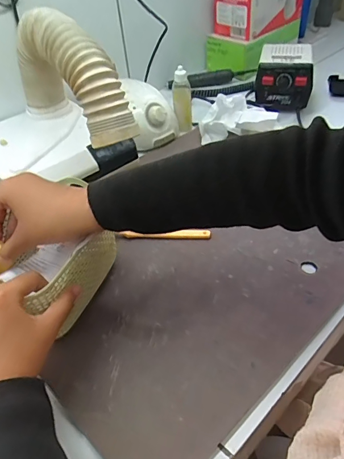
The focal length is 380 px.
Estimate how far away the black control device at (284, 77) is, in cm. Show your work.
Opposite edges: (284, 43), (284, 111)
Real size ≈ 13.5 cm
Size in the image = 111 - 43 = 68 px
Depth = focal length × real size / size in the image = 380 × 13.5 / 68 = 75.4 cm
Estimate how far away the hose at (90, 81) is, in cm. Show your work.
Opposite edges: (40, 6), (95, 149)
Real size ≈ 19.7 cm
Size in the image = √((95 - 40)² + (149 - 6)²) = 153 px
Depth = focal length × real size / size in the image = 380 × 19.7 / 153 = 48.9 cm
